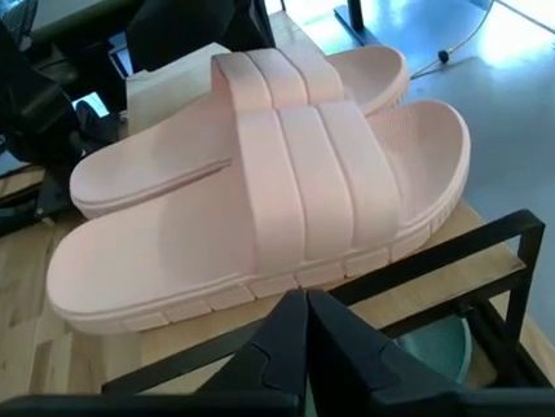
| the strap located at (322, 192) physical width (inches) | 2.6 |
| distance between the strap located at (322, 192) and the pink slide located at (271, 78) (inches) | 3.7 |
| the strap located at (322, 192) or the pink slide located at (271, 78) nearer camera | strap |
